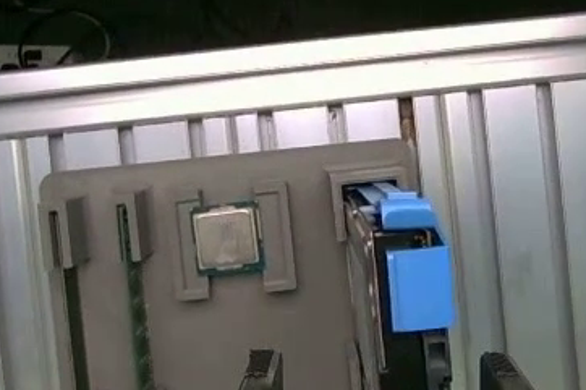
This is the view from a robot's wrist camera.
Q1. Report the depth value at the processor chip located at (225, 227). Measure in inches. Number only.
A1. 13.5

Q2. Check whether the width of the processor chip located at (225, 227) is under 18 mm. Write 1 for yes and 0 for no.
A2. 0

